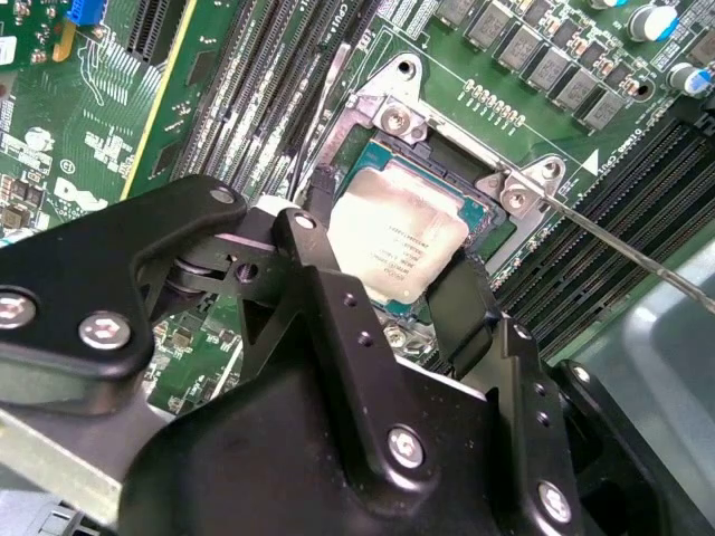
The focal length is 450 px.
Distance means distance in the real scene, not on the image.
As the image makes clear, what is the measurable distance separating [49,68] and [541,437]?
169 millimetres

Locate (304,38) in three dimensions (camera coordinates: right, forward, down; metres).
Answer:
(-0.015, 0.126, -0.065)

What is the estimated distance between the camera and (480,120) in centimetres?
13.5

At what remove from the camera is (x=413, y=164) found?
14.0 centimetres

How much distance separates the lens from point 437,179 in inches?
5.55

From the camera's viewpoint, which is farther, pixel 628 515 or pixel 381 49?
pixel 381 49

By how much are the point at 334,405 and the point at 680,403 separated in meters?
0.126

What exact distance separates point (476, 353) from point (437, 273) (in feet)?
0.136

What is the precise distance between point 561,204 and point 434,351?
0.077 m

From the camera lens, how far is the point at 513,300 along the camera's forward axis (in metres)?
0.167

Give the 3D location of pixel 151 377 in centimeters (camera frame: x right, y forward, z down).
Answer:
(-9.5, 20.5, 5.2)

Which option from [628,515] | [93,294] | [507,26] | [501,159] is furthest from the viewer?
[501,159]

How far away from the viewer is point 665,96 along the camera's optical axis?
0.420 ft

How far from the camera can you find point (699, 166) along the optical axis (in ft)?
0.444

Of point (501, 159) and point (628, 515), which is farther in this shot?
point (501, 159)

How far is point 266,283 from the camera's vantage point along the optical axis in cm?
10.6

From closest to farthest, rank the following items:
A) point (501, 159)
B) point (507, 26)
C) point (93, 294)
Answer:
point (93, 294), point (507, 26), point (501, 159)

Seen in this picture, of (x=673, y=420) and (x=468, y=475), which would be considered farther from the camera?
(x=673, y=420)

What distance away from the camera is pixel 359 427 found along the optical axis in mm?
62

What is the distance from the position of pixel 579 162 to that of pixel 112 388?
14.0 centimetres

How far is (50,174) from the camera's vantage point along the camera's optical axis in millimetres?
155

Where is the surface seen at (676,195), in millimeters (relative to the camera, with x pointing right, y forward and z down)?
(103, 140, -22)

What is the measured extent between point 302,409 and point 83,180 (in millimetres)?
136
